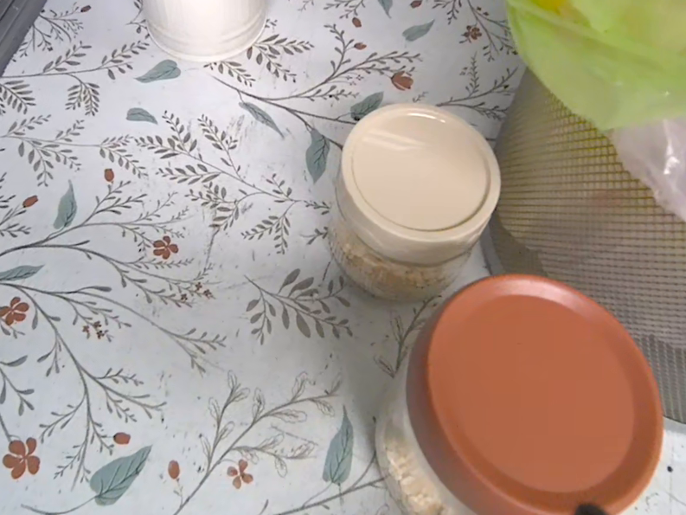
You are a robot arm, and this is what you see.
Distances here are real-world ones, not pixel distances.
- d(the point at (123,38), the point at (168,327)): 22 cm
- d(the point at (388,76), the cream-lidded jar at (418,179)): 15 cm
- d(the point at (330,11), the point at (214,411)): 29 cm
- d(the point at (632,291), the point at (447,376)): 12 cm
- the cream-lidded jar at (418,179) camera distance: 29 cm
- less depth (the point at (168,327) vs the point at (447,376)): The point at (447,376)
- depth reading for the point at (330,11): 44 cm
